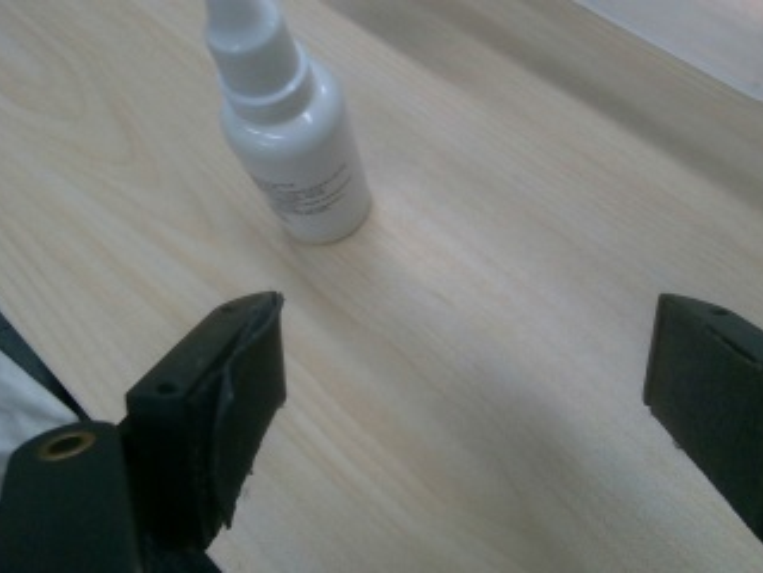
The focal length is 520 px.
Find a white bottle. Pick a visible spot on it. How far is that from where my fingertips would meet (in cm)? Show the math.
Where the fingertips would meet: pixel (457, 316), depth ≈ 11.2 cm
White bottle: pixel (284, 125), depth ≈ 11.5 cm
Ahead = object depth - fingertip depth = 11.5 - 11.2 = 0.3 cm
Right of the fingertips ≈ -3.8 cm
Down from the fingertips ≈ -4.2 cm
Total distance = sqrt(ahead^2 + right^2 + down^2) = sqrt(0.3^2 + (-3.8)^2 + (-4.2)^2) = 5.7 cm
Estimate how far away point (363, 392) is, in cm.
14.7
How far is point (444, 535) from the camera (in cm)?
13.3
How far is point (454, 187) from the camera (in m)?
0.167
